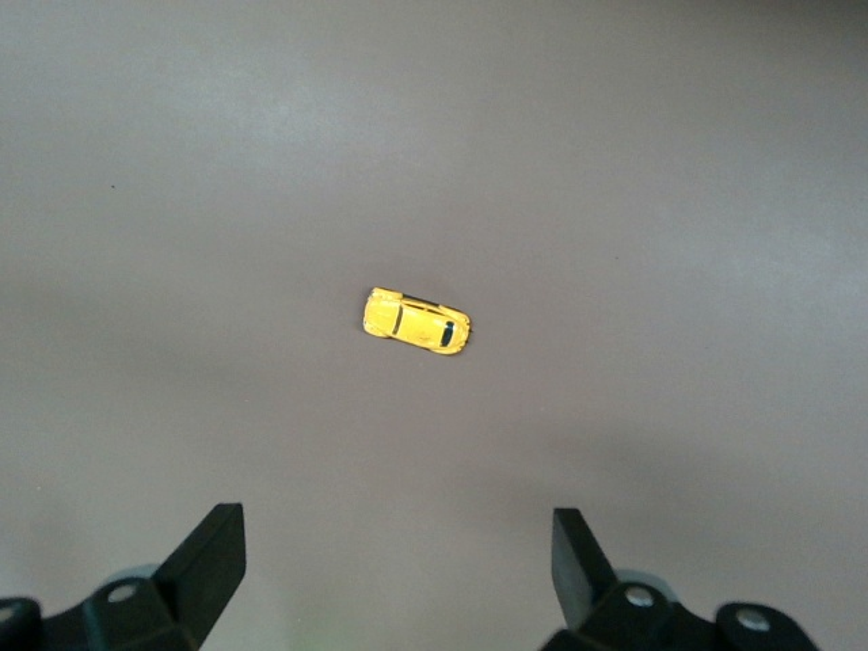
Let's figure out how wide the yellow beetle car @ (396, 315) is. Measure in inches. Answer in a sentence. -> A grasp on the yellow beetle car @ (396, 315) requires a jaw opening of about 1.8 inches.
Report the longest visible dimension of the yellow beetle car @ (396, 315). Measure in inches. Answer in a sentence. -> The physical length of the yellow beetle car @ (396, 315) comes to roughly 4.2 inches.
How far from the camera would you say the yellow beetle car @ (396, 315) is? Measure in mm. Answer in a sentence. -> The camera is separated from the yellow beetle car @ (396, 315) by 518 millimetres.
